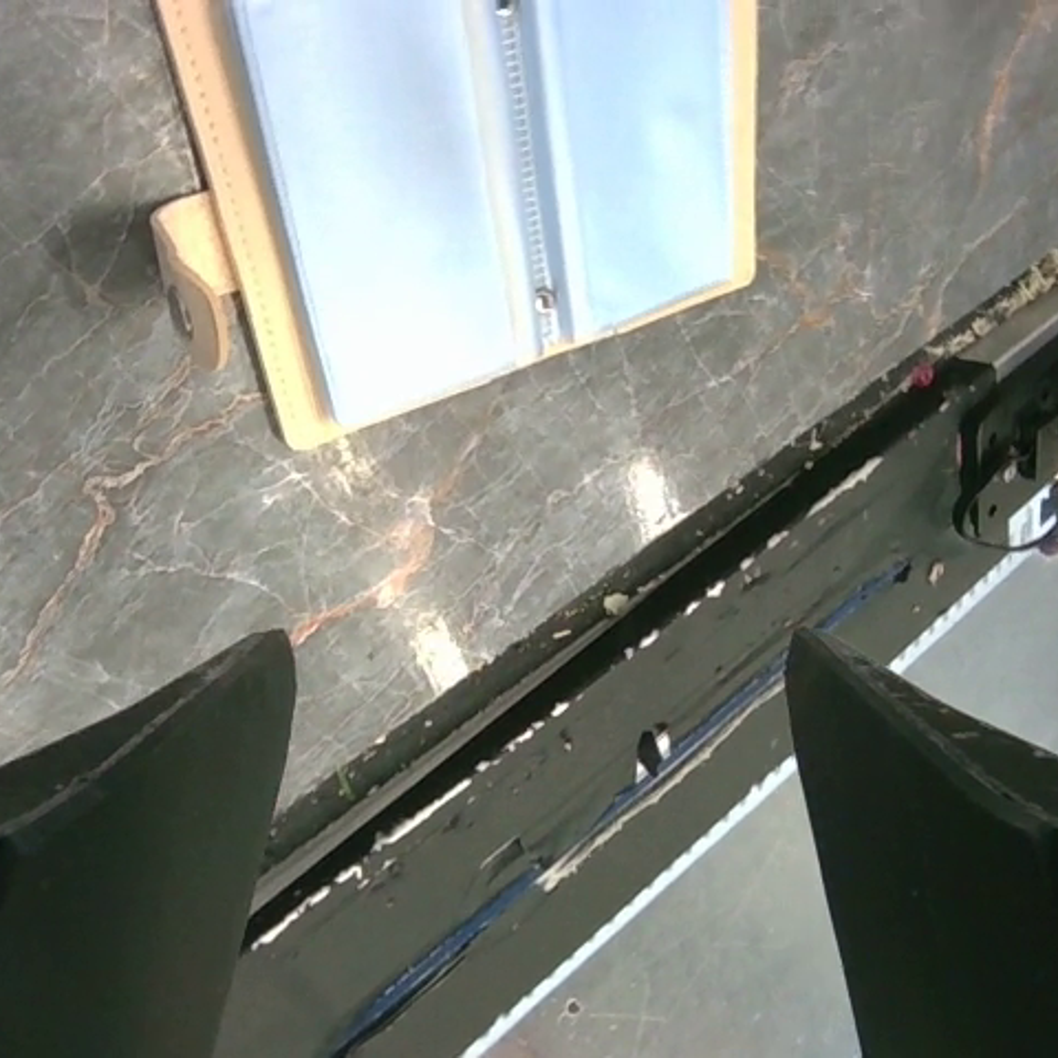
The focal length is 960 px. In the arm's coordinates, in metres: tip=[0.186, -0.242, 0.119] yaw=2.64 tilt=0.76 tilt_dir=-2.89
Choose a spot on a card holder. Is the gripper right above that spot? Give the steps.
Card holder: pixel (479, 155)
Spot straight below the gripper: (280, 464)
Gap right in the picture ≈ 0.054 m
Gap up in the picture ≈ 0.071 m
Picture right, in the arm's axes = (cos(yaw), sin(yaw)) = (cos(2.64), sin(2.64)) = (-0.877, 0.481)
Picture up, in the arm's axes = (-sin(yaw), cos(yaw)) = (-0.481, -0.877)
Move = gap right × picture right + gap up × picture up = 0.054 × (-0.877, 0.481) + 0.071 × (-0.481, -0.877) = (-0.082, -0.036) m
New position = tip + move = (0.186, -0.242) + (-0.082, -0.036) = (0.104, -0.278) m
Distance to move = √((-0.082)² + (-0.036)²) = 0.090 m
Lined up (within 0.02 m)? 0.090 ≥ 0.02, so no
